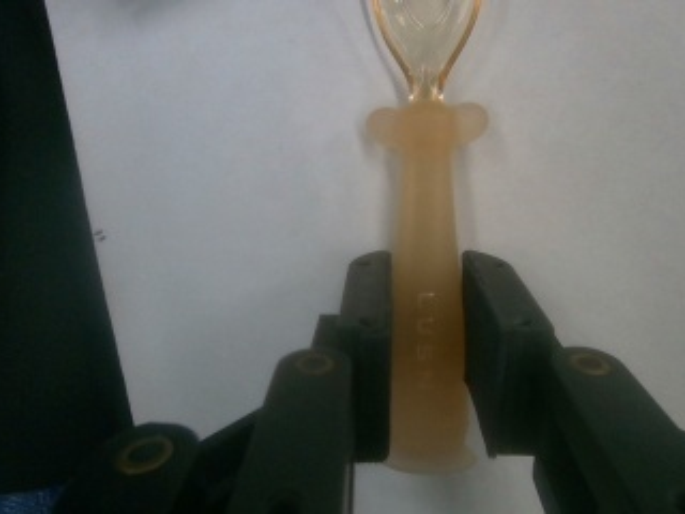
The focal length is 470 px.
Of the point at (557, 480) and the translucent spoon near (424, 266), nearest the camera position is the point at (557, 480).
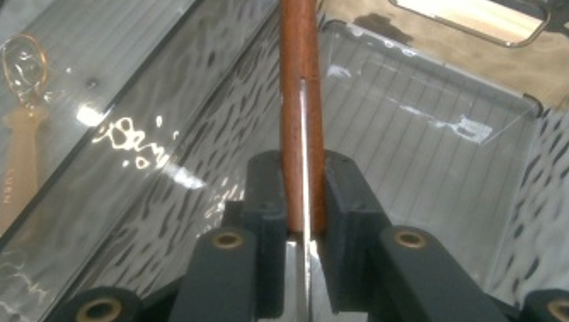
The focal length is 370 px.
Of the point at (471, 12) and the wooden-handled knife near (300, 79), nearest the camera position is the wooden-handled knife near (300, 79).
